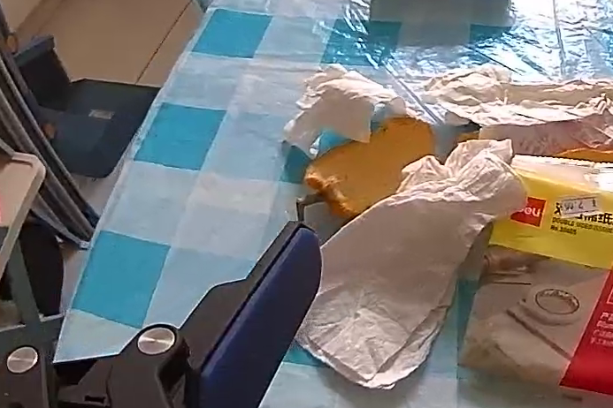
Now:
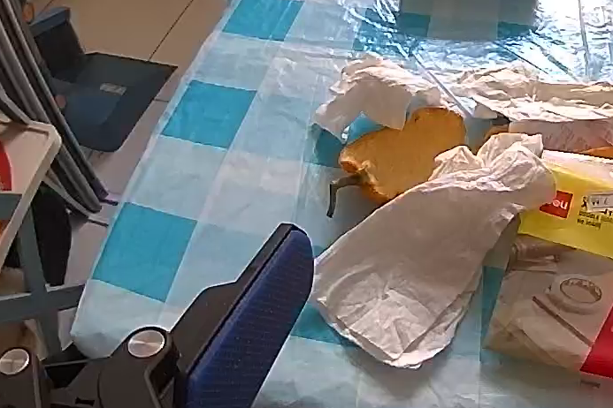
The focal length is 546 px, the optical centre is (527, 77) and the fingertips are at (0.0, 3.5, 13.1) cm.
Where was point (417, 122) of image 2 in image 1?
[385, 133]
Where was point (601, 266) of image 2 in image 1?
[577, 274]
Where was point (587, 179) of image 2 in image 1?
[560, 184]
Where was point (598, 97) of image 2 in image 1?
[572, 96]
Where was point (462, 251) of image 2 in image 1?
[433, 265]
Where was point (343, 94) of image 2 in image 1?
[309, 108]
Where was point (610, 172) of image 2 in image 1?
[585, 175]
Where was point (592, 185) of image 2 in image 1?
[564, 190]
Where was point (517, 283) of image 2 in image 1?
[489, 297]
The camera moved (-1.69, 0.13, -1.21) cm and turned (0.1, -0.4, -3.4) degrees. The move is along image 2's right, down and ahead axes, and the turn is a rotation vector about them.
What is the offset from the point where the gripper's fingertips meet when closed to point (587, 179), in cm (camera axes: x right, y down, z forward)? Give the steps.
Match in image 1: (560, 184)
Lens distortion: small
Without the rotation = (560, 184) rotated by (-0.1, 0.4, 3.4) degrees = (557, 187)
Disparity in x = 557 - 587 = -30 px
Pixels from centre = 557 - 527 = 30 px
Depth = (focal length * move right - pixels from centre * move ahead) / disparity = (546 * (-1.69) - 30 * (-1.21)) / (-30) = (-922.74 - (-36.3)) / (-30) = -886.44 / (-30) = 29.5 cm
Right of the camera = (x - centre x) * depth / focal length = (587 - 527) * 29.5 / 546 = 3.2 cm
Down from the camera = (y - centre y) * depth / focal length = (179 - 77) * 29.5 / 546 = 5.5 cm
Offset = (right, down, depth) - fingertips = (3.2, 5.5, 29.5) - (0.0, 3.5, 13.1) = (3.2, 2.0, 16.4) cm
Between the fingers? no
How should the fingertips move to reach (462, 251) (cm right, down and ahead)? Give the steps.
Match in image 1: (433, 265)
Lens distortion: too large to triangulate
Estimated depth ~ 26.6 cm
Right of the camera ~ -3.3 cm
Down from the camera ~ 8.8 cm
Offset = (right, down, depth) - fingertips = (-3.3, 8.8, 26.6) - (0.0, 3.5, 13.1) = (-3.3, 5.3, 13.5) cm
Between the fingers? no
